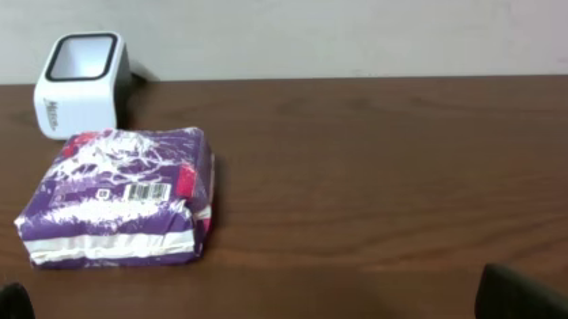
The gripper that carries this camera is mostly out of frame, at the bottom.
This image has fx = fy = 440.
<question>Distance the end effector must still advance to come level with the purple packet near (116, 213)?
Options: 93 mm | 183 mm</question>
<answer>183 mm</answer>
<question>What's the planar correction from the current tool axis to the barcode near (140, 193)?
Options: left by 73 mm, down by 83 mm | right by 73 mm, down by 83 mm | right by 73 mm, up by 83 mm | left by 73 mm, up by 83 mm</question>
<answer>left by 73 mm, down by 83 mm</answer>
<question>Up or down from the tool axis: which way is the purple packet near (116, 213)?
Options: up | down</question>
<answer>down</answer>
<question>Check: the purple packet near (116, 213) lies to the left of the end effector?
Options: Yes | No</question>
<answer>Yes</answer>
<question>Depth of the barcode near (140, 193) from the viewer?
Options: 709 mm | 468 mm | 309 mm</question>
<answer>309 mm</answer>
